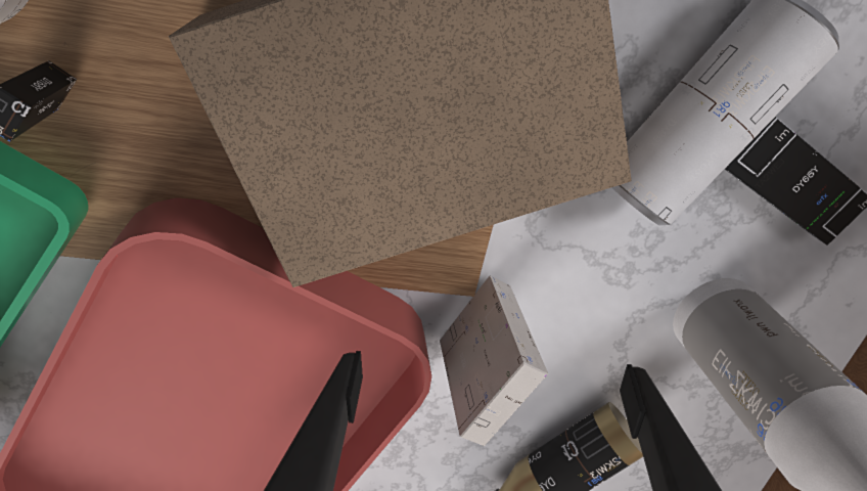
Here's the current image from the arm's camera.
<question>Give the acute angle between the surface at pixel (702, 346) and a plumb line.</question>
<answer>0°</answer>
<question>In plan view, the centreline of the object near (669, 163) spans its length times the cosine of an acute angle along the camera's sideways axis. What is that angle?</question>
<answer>53°</answer>
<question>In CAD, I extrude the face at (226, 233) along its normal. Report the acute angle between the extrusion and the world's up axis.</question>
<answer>90°</answer>
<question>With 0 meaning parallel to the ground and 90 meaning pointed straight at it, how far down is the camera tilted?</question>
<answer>60°</answer>
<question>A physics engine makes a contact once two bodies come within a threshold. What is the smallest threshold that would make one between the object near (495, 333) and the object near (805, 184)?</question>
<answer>158 millimeters</answer>
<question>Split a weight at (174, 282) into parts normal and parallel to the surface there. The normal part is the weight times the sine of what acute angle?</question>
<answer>90°</answer>
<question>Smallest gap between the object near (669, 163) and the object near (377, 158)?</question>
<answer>10 millimeters</answer>
